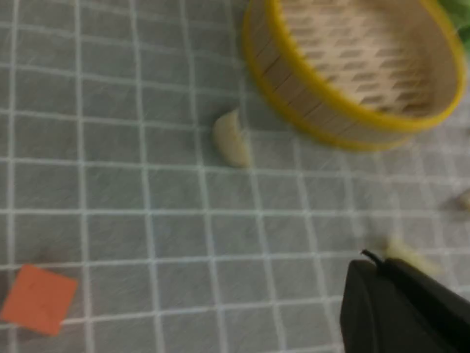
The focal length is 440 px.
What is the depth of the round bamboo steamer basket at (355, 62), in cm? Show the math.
Physical span ≈ 21.7 cm
Edges: (252, 75), (465, 75)
Apparent span = 465 - 252 = 213 px
Depth = focal length * physical span / apparent span = 440 * 21.7 / 213 = 44.8 cm
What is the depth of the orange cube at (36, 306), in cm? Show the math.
Physical span ≈ 3.5 cm
Edges: (29, 328), (48, 271)
Apparent span = sqrt((48 - 29)^2 + (328 - 271)^2) = 60 px
Depth = focal length * physical span / apparent span = 440 * 3.5 / 60 = 25.7 cm
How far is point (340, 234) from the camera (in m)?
0.404
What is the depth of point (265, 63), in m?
0.404
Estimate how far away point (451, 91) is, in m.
0.439
